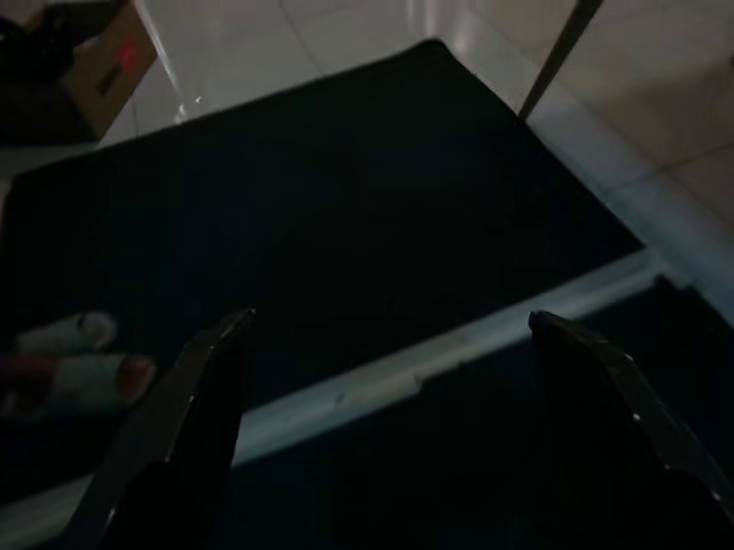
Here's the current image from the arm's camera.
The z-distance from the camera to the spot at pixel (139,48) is 50 in.
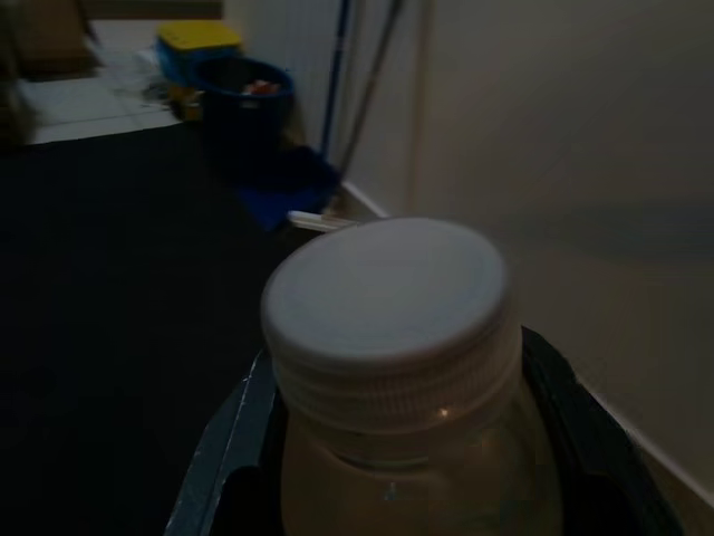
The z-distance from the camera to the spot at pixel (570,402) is 3 in.
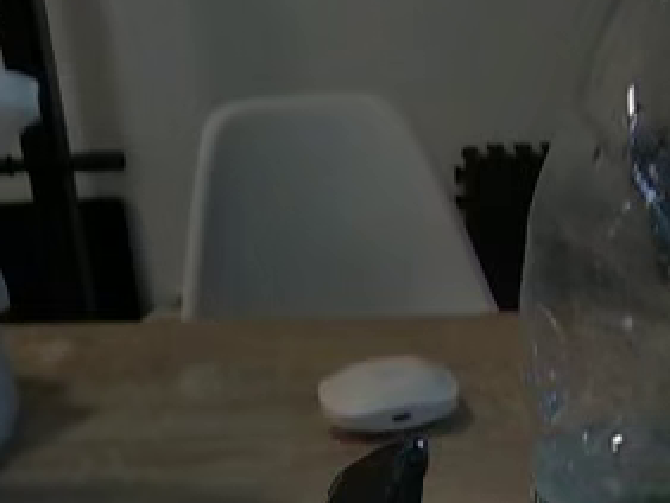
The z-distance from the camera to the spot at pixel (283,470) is 16 in.
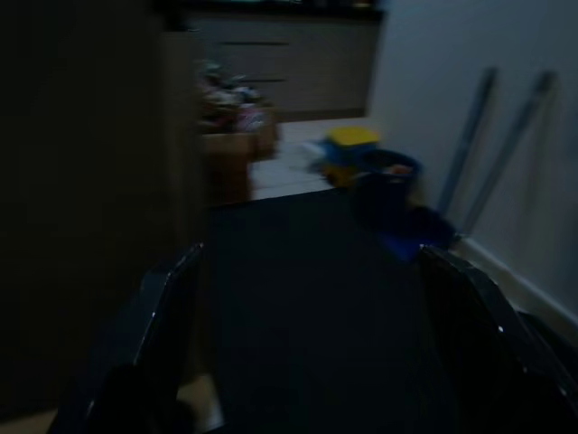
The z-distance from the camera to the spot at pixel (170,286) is 3 in.
